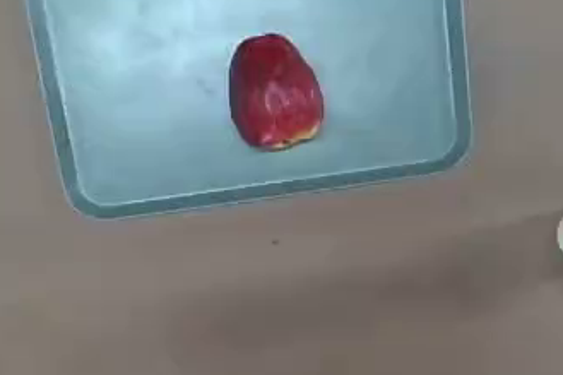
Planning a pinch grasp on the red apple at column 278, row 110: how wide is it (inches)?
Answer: Around 2.7 inches across.
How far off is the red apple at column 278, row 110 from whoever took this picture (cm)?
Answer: Looks like 48.1 centimeters.
